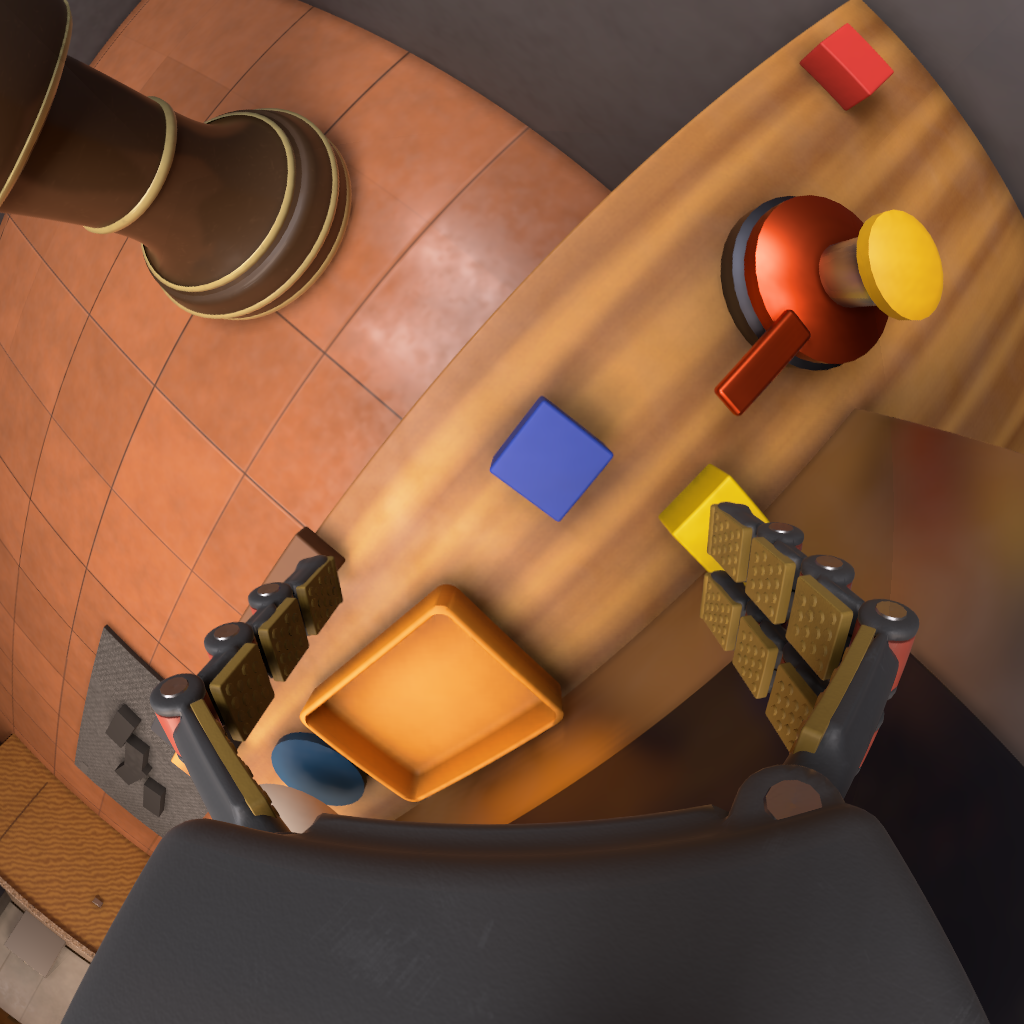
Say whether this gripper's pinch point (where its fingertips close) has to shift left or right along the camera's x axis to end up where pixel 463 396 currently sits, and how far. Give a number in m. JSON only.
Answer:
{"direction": "left", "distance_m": 0.031}

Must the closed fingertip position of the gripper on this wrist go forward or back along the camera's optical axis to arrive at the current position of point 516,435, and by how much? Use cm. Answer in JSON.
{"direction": "forward", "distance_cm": 8.1}

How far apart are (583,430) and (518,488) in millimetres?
46

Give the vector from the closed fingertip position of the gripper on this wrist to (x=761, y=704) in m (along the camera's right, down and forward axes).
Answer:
(0.109, 0.066, 0.019)

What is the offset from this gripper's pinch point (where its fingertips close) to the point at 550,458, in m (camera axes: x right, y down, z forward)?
(0.017, -0.049, 0.084)

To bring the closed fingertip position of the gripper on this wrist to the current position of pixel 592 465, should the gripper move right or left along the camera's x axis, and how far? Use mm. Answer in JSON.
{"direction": "right", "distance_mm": 39}

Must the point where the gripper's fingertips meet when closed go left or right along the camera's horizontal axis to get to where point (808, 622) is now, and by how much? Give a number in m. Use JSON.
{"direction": "right", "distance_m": 0.066}

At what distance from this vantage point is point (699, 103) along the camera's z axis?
0.461 metres

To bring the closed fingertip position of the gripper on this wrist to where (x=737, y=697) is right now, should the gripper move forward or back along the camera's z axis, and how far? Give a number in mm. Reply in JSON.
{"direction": "forward", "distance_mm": 34}

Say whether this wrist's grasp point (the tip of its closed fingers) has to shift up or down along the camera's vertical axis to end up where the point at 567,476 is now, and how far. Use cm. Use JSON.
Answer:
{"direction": "up", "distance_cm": 4.0}

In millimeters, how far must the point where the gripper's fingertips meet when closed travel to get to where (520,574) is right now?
143

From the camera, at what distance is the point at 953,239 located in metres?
0.221

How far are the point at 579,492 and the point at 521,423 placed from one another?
0.049 m

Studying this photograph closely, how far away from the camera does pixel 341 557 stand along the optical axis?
0.999 feet

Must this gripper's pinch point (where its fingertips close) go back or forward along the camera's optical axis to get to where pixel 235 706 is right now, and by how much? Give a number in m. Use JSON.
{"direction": "back", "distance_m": 0.071}

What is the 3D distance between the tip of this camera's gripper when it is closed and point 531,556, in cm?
13.8

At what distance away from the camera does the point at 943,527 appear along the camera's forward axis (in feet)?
0.518

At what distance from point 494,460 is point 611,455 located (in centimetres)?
6.3

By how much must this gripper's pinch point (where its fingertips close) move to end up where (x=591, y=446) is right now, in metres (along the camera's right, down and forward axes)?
(0.038, -0.055, 0.081)

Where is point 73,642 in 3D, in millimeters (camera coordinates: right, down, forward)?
(-1848, 550, 1404)
